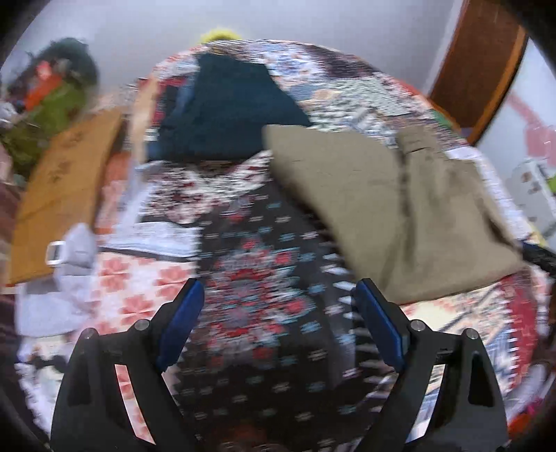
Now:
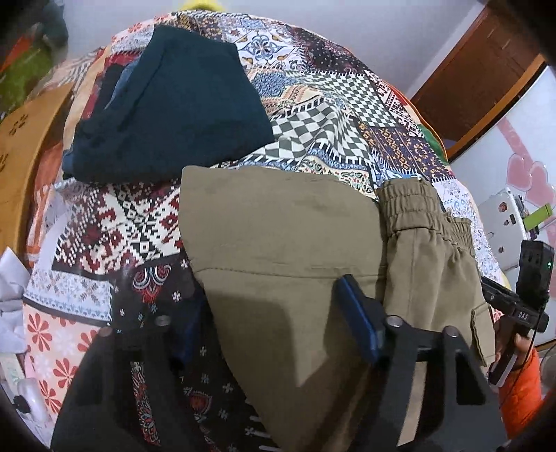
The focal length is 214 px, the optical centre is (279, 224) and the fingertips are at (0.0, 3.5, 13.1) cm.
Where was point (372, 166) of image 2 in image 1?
[388, 135]
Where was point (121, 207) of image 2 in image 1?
[203, 180]
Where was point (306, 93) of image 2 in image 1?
[329, 93]
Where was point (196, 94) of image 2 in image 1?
[246, 101]
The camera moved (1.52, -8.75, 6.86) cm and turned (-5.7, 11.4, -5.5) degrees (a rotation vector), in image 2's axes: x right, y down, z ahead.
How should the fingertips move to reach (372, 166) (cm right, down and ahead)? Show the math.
Match in image 1: (388, 135)
Lens distortion: too large to triangulate
Depth by eye ≈ 24.6 cm
Right of the camera ≈ 11.8 cm
Down from the camera ≈ -7.3 cm
From the fingertips = (right, down, depth) − fingertips = (11.8, -7.3, 24.6) − (0.0, 3.5, 13.1) = (11.8, -10.8, 11.5) cm
Would closing now pinch that exact spot? no
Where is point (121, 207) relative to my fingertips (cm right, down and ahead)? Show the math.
Match in image 1: (203, 180)
Lens distortion: large, but it mostly cancels out here
With the camera's turn undone = (203, 180) rotated by (5.7, -11.4, 5.5) degrees = (154, 141)
Parallax in y = 141 − 207 = -66 px
Pixels from centre = 141 − 224 = -83 px
Depth = (focal length × move down − pixels from centre × move ahead) ÷ parallax = (214 × (-8.75) − (-83) × 6.86) ÷ (-66) = (-1872.5 − (-569.38)) ÷ (-66) = -1303.12 ÷ (-66) = 19.7 cm
Right of the camera ≈ -18.2 cm
Down from the camera ≈ -1.9 cm
From the fingertips = (right, down, depth) − fingertips = (-18.2, -1.9, 19.7) − (0.0, 3.5, 13.1) = (-18.2, -5.4, 6.6) cm
Would closing now pinch that exact spot? no
